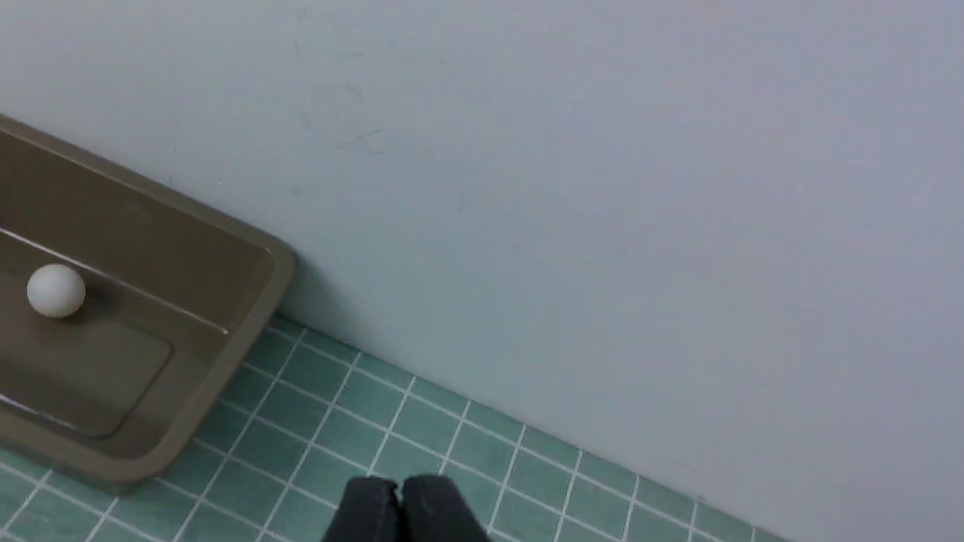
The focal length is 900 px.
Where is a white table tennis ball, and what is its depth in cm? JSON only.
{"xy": [57, 287], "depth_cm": 67.0}
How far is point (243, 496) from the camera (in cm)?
63.5
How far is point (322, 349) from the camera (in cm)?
73.6
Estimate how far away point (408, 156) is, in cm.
59.1
